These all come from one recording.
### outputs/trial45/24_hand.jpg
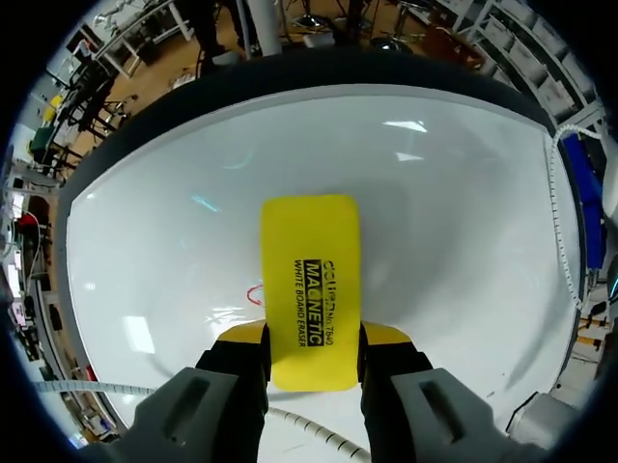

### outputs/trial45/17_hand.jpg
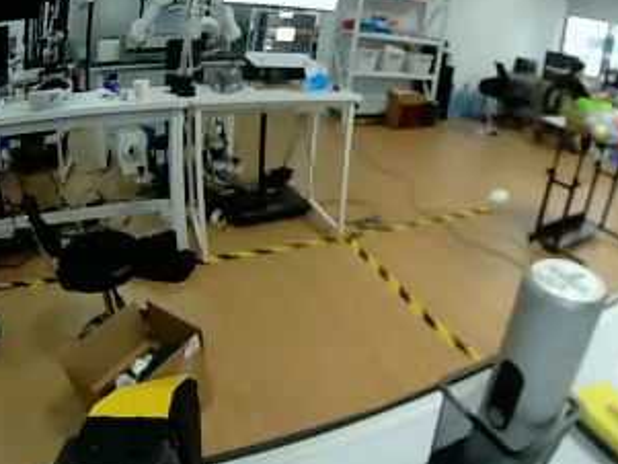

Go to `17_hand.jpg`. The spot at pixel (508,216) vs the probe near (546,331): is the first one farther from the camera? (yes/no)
yes

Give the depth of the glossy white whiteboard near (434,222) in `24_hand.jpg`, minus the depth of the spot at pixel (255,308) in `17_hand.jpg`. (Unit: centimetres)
-162

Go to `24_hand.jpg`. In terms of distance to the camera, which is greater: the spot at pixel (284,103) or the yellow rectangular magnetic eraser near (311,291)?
spot at pixel (284,103)

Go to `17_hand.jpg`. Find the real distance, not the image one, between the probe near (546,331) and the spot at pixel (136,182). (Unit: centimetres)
296

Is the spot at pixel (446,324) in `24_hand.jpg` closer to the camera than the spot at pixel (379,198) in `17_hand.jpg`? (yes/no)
yes

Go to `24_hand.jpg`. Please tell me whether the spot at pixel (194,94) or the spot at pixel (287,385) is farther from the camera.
spot at pixel (194,94)

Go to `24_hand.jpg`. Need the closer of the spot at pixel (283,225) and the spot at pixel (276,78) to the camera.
spot at pixel (283,225)

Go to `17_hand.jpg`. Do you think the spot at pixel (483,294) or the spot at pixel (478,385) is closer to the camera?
spot at pixel (478,385)

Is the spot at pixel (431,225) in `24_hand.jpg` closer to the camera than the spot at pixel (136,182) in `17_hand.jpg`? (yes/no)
yes

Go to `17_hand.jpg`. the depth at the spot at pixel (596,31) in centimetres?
396

